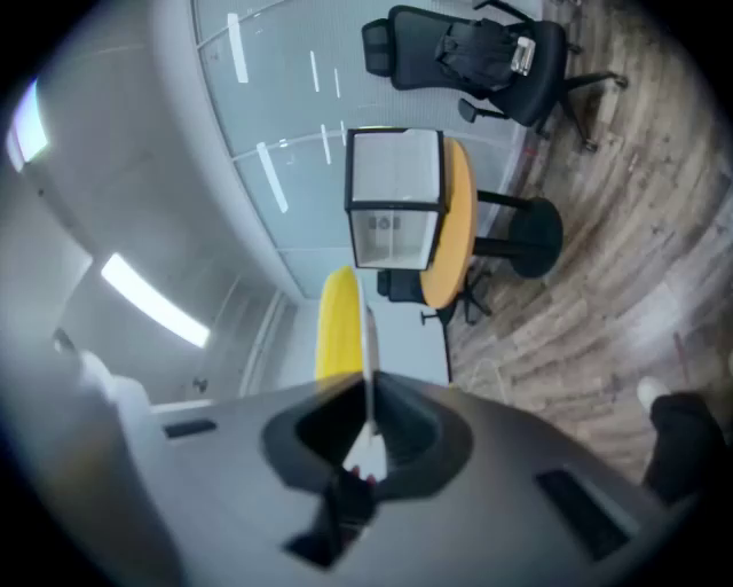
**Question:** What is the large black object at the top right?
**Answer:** An office chair

**Question:** Tell me the distance from the viewpoint to the surface at (496, 217). Report lengths in feet. Roughly is fine. Leave out the unit.
**Answer:** 4

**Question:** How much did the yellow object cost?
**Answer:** The photo can't show what the yellow object cost.

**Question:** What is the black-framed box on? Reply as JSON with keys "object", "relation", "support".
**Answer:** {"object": "black-framed box", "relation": "on", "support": "round table"}

**Question:** Looking at this photo, what's the depth of the surface at (247, 264)? Report lengths in feet. Roughly is fine. Leave out the unit.
**Answer:** 7

